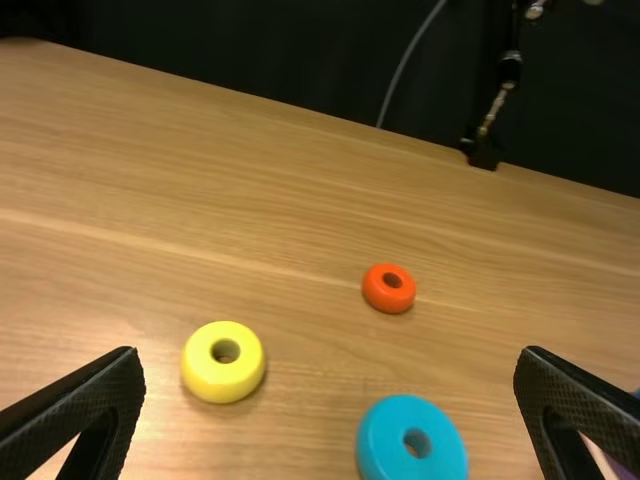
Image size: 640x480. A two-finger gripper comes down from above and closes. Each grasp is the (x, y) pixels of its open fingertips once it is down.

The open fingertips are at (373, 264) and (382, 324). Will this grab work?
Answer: Yes

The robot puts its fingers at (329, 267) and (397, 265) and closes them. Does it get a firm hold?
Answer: No

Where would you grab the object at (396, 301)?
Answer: [[350, 275], [421, 313]]

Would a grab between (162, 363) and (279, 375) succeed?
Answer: Yes

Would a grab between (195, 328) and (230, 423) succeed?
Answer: Yes

